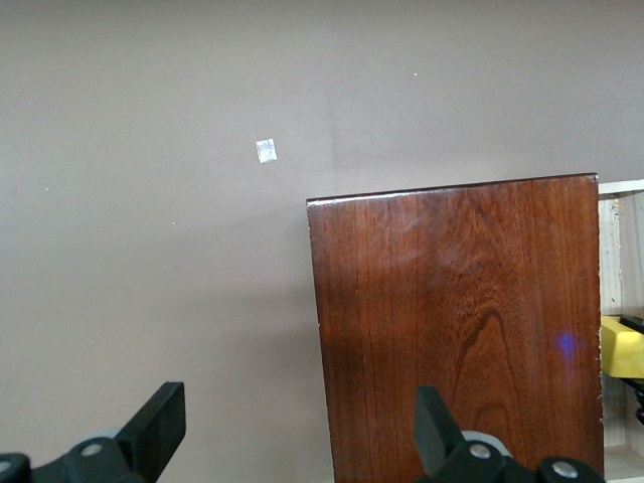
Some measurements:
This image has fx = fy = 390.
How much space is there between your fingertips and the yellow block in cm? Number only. 38
